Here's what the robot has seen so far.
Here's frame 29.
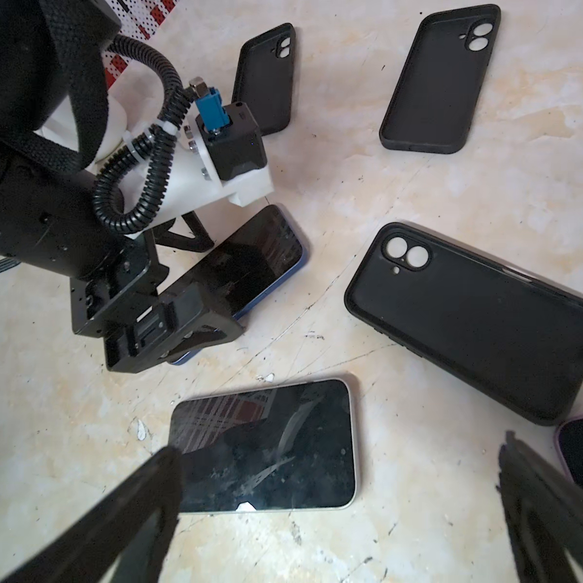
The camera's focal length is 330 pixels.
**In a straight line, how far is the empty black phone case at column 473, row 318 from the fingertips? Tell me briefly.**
The fingertips are 151 millimetres from the empty black phone case at column 473, row 318.

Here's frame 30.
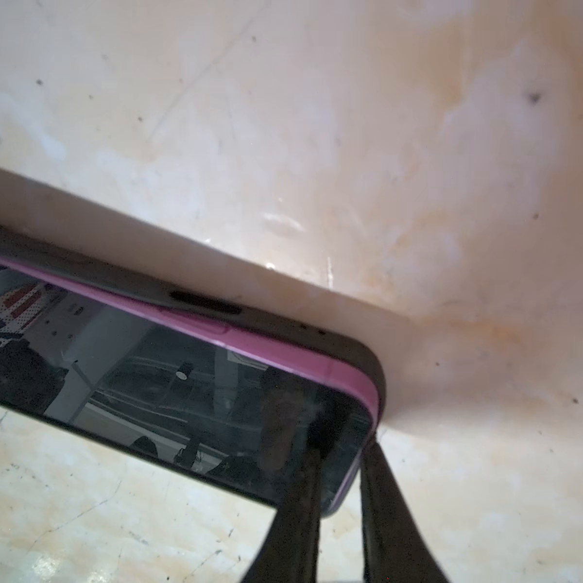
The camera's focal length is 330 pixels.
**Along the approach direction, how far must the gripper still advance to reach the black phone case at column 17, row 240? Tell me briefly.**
24 millimetres.

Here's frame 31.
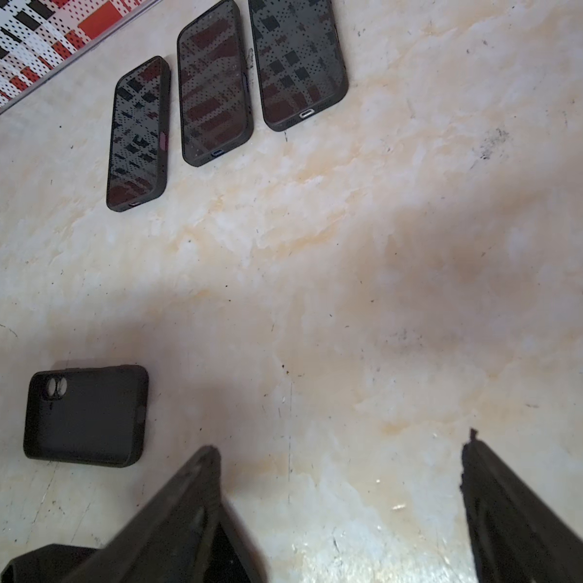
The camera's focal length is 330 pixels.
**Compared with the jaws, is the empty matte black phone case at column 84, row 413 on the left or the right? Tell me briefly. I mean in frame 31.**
Left, judging by the image.

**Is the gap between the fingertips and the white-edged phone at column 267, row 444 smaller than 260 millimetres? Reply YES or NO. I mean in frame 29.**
YES

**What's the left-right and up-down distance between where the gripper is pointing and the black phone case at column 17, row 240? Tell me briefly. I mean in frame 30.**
Translate 87 millimetres to the left and 58 millimetres up.

